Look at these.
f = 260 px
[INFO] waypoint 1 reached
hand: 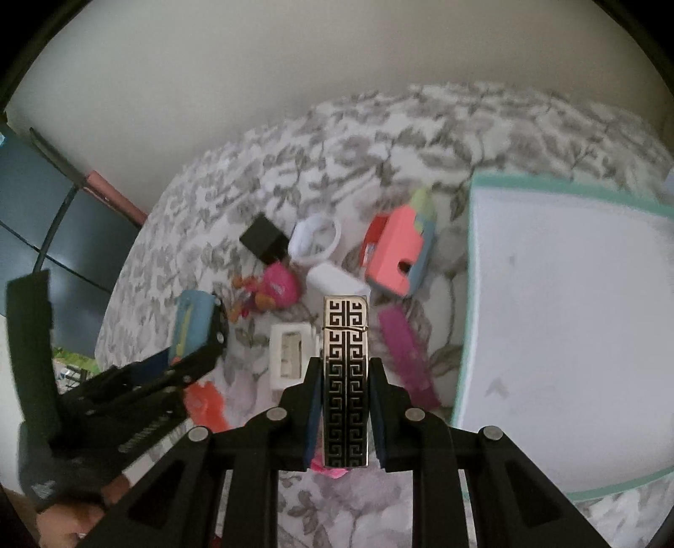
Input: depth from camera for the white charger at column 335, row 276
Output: 18.3 cm
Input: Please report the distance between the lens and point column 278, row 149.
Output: 38.6 cm
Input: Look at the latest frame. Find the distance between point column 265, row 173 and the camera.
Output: 36.5 cm
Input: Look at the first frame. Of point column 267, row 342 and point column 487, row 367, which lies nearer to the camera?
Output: Point column 487, row 367
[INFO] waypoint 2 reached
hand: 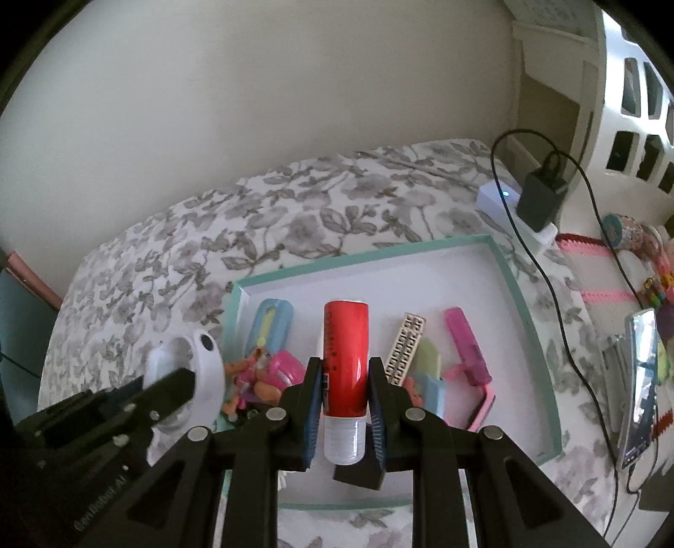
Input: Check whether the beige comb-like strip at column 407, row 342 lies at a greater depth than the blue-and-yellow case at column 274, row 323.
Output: No
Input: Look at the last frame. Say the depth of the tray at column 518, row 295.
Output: 20.3 cm
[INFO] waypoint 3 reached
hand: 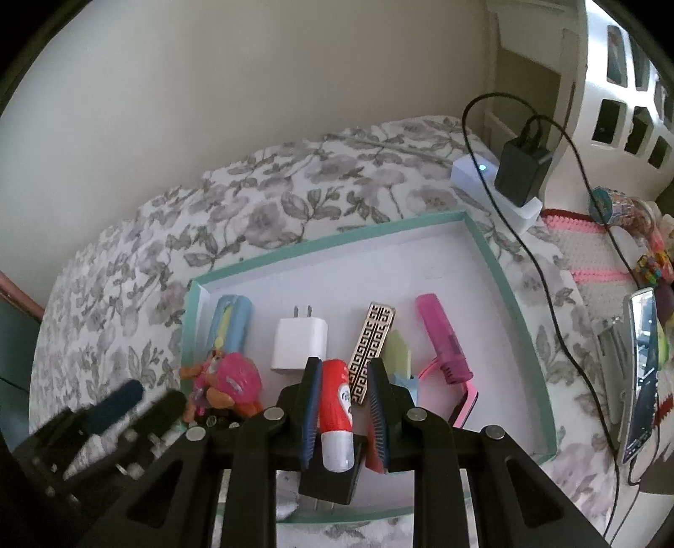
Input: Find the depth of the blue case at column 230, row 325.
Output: 22.0 cm
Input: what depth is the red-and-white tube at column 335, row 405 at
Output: 14.7 cm
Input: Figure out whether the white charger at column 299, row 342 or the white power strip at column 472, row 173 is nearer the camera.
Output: The white charger
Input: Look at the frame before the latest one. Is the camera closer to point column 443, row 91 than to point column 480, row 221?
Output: No
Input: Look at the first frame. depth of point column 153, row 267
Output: 43.0 cm
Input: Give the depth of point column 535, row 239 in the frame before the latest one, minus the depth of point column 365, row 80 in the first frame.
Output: -13.3 cm
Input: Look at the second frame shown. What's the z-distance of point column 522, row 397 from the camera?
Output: 17.7 cm
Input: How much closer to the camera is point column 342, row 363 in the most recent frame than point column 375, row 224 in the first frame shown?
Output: 4.1 cm
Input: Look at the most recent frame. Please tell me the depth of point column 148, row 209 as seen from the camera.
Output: 41.6 cm
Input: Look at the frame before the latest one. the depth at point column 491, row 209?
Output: 27.7 cm
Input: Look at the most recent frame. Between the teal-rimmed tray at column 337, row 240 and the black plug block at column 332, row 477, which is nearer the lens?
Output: The black plug block
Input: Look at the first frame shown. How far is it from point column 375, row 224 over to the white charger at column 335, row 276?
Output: 6.5 cm
